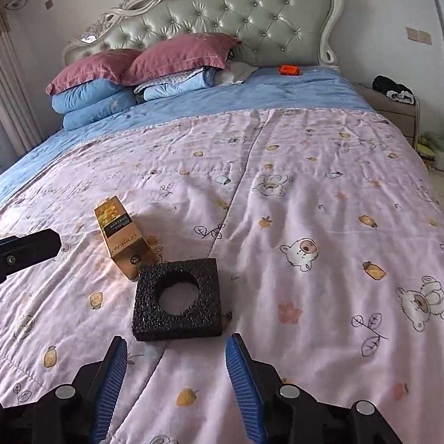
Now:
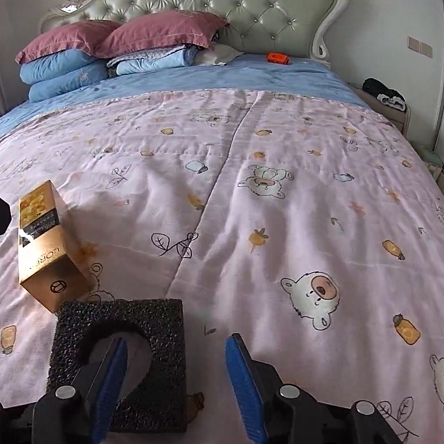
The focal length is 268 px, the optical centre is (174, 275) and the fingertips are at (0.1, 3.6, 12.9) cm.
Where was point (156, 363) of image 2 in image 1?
[201, 294]
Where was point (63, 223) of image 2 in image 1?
[134, 222]
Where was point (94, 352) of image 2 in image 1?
[162, 294]
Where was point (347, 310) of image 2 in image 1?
[325, 260]
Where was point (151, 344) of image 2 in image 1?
[198, 283]
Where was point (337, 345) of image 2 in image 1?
[317, 281]
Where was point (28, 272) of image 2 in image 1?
[115, 251]
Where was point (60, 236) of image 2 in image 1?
[135, 228]
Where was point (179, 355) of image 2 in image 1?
[215, 290]
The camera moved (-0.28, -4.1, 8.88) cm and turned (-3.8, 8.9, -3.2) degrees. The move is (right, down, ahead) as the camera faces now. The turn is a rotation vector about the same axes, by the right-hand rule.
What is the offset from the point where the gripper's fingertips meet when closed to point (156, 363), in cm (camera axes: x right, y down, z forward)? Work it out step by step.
In image 1: (201, 294)
Lens distortion: small
With the camera's turn undone = (201, 294) rotated by (3.8, -8.9, 3.2) degrees = (159, 276)
Shift in y = 276 - 363 = -87 px
Pixels from centre = 276 - 275 = 1 px
Depth = (focal length * move down - pixels from centre * move ahead) / shift = (268 * (-4.1) - 1 * 8.88) / (-87) = (-1098.8 - 8.88) / (-87) = -1107.68 / (-87) = 12.7 cm
Right of the camera: about -0.9 cm
Down from the camera: about 4.4 cm
Offset = (right, down, depth) - fingertips = (-0.9, 4.4, 12.7) - (0.1, 3.6, 12.9) = (-1.0, 0.8, -0.2) cm
Between the fingers? yes
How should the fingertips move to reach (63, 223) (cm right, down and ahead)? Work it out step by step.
In image 1: (134, 222)
Lens distortion: too large to triangulate
Depth: about 17.6 cm
Right of the camera: about -7.8 cm
Down from the camera: about -3.6 cm
Offset = (right, down, depth) - fingertips = (-7.8, -3.6, 17.6) - (0.1, 3.6, 12.9) = (-7.9, -7.2, 4.7) cm
Between the fingers? no
